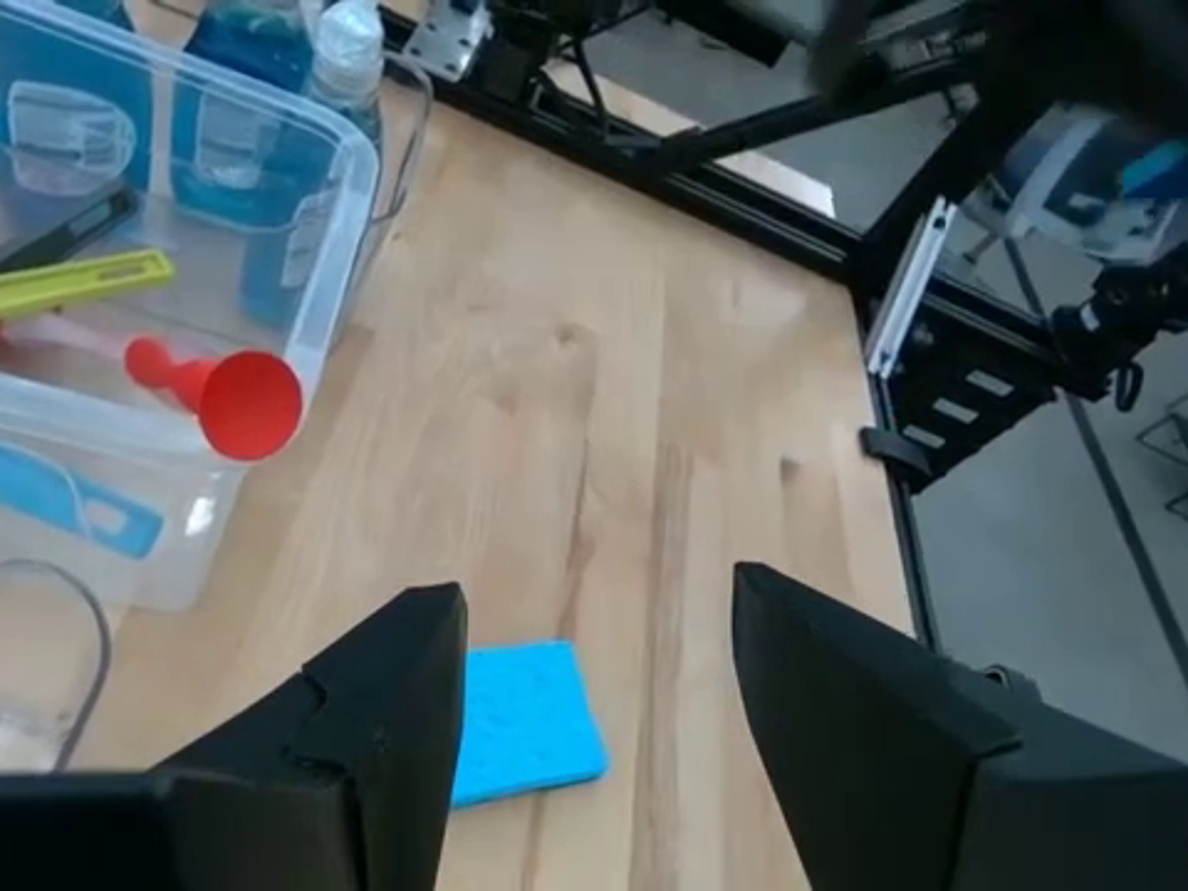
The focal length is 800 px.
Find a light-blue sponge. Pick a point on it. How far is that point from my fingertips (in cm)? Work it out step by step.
Where the fingertips would meet: pixel (590, 594), depth ≈ 11.0 cm
Light-blue sponge: pixel (528, 733), depth ≈ 34.5 cm
Ahead = object depth - fingertip depth = 34.5 - 11.0 = 23.5 cm
Right of the fingertips ≈ -0.5 cm
Down from the fingertips ≈ 10.1 cm
Straight-line distance = √(ahead² + right² + down²) = √(23.5² + (-0.5)² + 10.1²) = 25.6 cm
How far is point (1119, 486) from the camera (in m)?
2.44
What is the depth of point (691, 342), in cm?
58.8
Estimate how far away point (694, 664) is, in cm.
41.7
